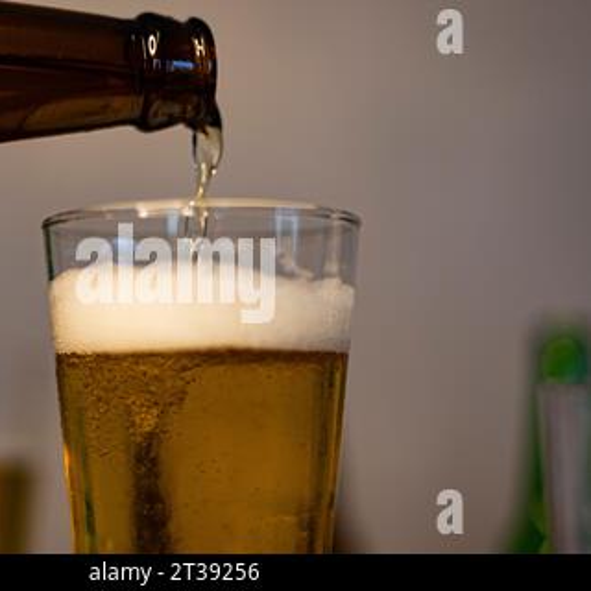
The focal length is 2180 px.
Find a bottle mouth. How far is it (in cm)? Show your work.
Location: (178, 72)
Edges: (170, 19), (185, 124)
Size in the image = √((185 - 170)² + (124 - 19)²) = 106 px
Real size ≈ 2.9 cm
Distance from the camera = focal length × real size / size in the image = 2180 × 2.9 / 106 = 59.6 cm
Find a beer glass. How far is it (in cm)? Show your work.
Location: (204, 372)
Edges: (200, 549), (207, 202)
Size in the image = √((207 - 200)² + (549 - 202)²) = 347 px
Real size ≈ 8.7 cm
Distance from the camera = focal length × real size / size in the image = 2180 × 8.7 / 347 = 54.7 cm
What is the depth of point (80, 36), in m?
0.60
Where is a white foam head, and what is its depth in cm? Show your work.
Location: (202, 322)
Edges: (54, 322), (349, 318)
Size in the image = √((349 - 54)² + (322 - 318)²) = 295 px
Real size ≈ 7.5 cm
Distance from the camera = focal length × real size / size in the image = 2180 × 7.5 / 295 = 55.4 cm
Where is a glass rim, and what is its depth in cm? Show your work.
Location: (191, 202)
Edges: (43, 220), (357, 217)
Size in the image = √((357 - 43)² + (220 - 217)²) = 314 px
Real size ≈ 7.9 cm
Distance from the camera = focal length × real size / size in the image = 2180 × 7.9 / 314 = 54.8 cm
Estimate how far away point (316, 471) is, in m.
0.55
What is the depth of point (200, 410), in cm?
53.7
